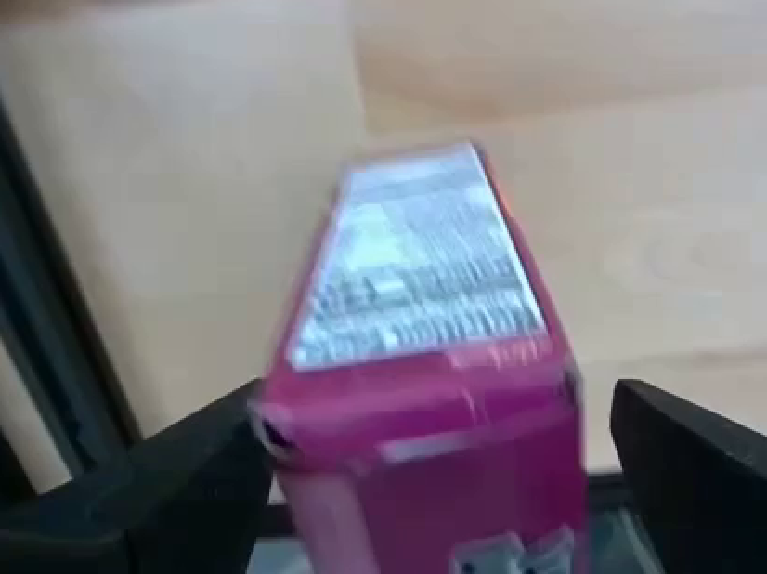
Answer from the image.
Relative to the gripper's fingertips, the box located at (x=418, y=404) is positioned 0 inches to the left, 1 inch up and 1 inch back.
